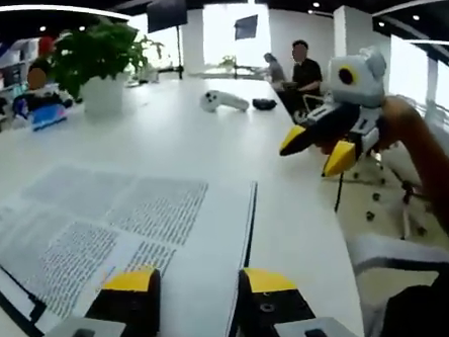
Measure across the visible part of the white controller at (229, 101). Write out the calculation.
Physical size ≈ 12.2 cm
Opposite edges: (201, 101), (246, 101)
Apparent size = 246 - 201 = 45 px
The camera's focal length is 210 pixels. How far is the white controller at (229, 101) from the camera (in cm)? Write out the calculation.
Distance from the camera = focal length · physical size / apparent size = 210 · 12.2 / 45 = 56.9 cm
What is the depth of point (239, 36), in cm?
244.2
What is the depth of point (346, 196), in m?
1.43
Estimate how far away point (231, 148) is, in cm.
33.2
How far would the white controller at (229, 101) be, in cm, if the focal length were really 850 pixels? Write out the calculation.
Distance from the camera = focal length · physical size / apparent size = 850 · 12.2 / 45 = 230.4 cm
